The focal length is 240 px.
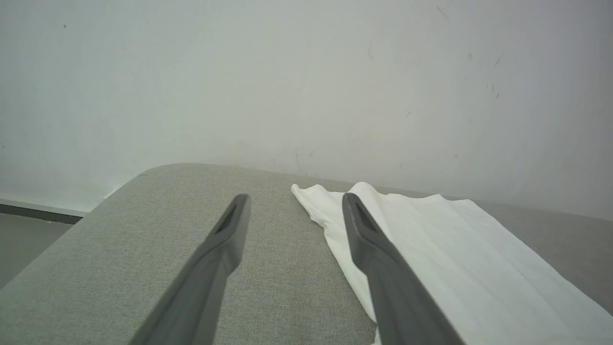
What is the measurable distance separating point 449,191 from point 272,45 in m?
0.577

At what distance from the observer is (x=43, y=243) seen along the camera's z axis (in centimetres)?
62.7

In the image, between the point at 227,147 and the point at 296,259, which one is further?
the point at 227,147

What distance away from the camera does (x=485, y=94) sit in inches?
19.98

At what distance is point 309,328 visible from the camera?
209mm

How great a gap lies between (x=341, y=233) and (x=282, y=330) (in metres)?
0.131

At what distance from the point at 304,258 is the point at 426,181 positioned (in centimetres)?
47.5

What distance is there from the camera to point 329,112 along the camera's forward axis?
0.544 m

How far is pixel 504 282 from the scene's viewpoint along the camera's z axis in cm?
25.6

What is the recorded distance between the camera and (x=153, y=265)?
251 millimetres

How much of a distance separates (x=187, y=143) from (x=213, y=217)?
0.341m

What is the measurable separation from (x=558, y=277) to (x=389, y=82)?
417mm

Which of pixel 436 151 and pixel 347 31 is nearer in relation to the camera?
pixel 347 31

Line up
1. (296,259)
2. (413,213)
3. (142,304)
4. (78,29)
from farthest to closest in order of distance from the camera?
(78,29) → (413,213) → (296,259) → (142,304)

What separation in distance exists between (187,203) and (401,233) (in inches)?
12.31

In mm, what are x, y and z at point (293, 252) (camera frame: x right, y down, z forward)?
(-13, 106, 286)

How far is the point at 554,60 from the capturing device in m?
0.466

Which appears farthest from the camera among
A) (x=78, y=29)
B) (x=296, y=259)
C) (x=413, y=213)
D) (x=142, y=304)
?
(x=78, y=29)

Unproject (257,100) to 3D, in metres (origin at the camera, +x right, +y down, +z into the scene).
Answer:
(-0.107, -0.151, 0.537)

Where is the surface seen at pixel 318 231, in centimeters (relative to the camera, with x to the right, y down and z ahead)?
(1.8, 8.9, 32.2)

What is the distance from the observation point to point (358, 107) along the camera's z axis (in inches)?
21.03

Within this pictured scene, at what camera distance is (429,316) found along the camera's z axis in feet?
0.182

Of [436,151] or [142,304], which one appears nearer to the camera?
[142,304]
